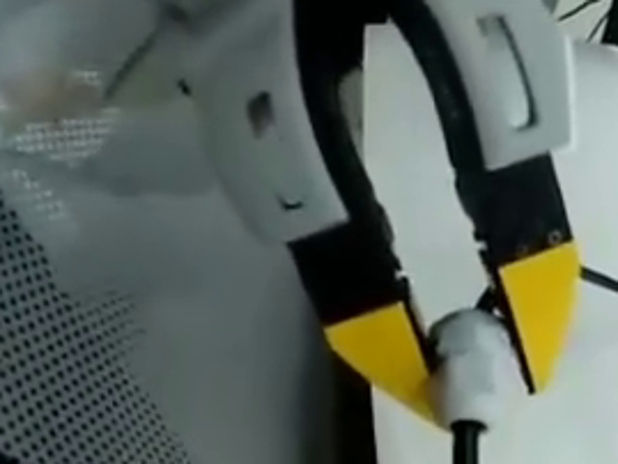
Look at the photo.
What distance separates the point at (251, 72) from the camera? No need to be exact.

10 cm

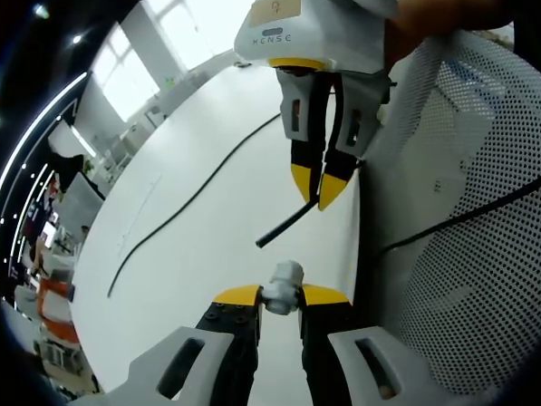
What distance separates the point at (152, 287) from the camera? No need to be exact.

29 cm

